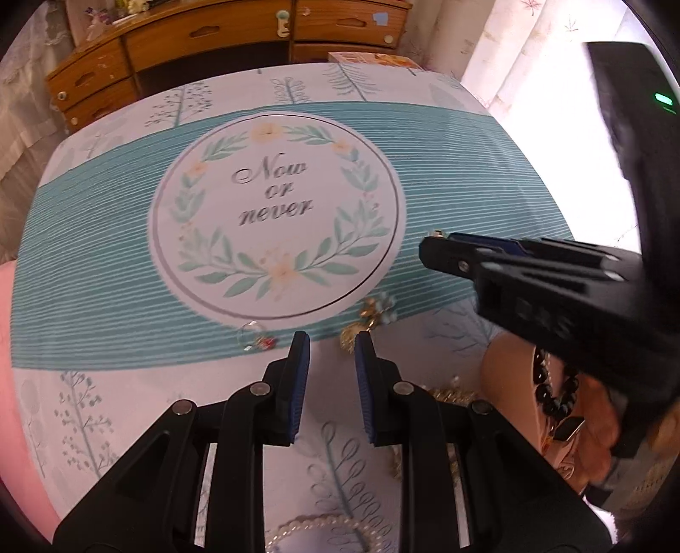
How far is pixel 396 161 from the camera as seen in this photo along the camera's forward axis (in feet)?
0.702

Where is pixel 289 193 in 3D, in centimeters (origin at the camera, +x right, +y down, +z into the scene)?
(-3.2, -5.5, 18.7)

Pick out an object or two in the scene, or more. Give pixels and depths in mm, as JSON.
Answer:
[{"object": "tan box", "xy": [508, 383], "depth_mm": 121}, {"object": "gold flower brooch", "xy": [368, 319], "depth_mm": 158}]

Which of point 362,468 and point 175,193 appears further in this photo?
point 175,193

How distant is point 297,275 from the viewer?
164 mm

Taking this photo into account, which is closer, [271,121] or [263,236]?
[263,236]

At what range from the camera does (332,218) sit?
0.599 ft

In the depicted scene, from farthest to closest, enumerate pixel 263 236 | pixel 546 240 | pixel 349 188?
pixel 349 188 → pixel 263 236 → pixel 546 240

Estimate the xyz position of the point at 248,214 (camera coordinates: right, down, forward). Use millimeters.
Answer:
(-59, -37, 176)

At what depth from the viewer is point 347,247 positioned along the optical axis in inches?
6.90

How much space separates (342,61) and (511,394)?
2.205 ft

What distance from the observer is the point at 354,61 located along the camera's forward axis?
48.0cm

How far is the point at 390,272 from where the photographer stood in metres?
0.172

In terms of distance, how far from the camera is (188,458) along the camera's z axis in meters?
0.048

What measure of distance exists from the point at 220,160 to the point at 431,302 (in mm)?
199

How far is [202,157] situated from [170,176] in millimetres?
33

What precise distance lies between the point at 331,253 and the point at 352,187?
0.197 feet

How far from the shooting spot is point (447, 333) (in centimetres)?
16.0
